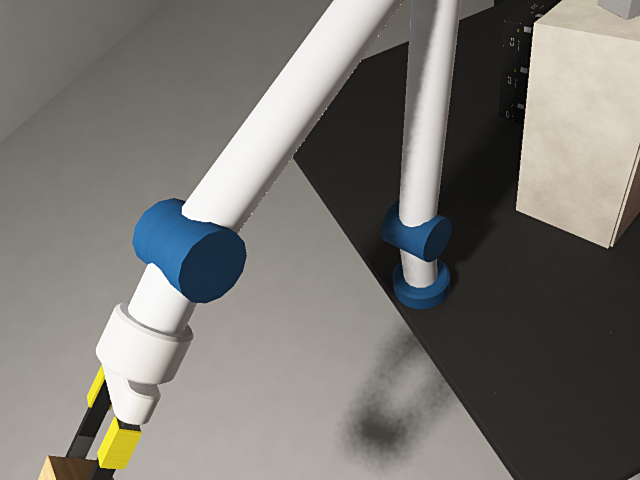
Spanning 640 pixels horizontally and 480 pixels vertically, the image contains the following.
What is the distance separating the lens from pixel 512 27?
95.4 centimetres

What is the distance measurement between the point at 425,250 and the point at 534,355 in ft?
0.717

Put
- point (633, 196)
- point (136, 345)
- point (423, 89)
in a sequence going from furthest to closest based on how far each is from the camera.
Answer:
point (633, 196) → point (423, 89) → point (136, 345)

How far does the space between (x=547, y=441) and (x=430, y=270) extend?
274 millimetres

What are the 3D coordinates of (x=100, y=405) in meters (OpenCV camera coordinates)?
(-0.213, 0.160, 0.493)

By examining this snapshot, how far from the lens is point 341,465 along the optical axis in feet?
4.196

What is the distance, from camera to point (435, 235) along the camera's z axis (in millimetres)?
712

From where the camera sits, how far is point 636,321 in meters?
0.727

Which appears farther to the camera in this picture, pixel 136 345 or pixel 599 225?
pixel 599 225

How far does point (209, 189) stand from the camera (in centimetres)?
43.8

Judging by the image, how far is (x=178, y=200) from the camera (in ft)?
1.523

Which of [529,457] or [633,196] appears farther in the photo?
[633,196]

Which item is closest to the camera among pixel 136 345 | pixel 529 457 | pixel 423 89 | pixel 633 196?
pixel 136 345

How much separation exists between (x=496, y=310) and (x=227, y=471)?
89.6 cm

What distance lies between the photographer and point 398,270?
834 mm

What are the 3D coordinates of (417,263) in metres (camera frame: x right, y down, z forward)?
(0.146, 0.035, 0.760)

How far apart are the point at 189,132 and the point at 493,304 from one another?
6.765 ft

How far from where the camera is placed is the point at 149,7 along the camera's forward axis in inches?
149.41

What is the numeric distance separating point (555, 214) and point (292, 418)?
2.915ft

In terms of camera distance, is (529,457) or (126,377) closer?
(126,377)

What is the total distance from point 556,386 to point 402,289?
253 millimetres

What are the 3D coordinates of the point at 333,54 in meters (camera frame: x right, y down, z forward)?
(0.012, -0.165, 0.454)

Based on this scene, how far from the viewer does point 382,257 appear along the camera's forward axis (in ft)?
2.973
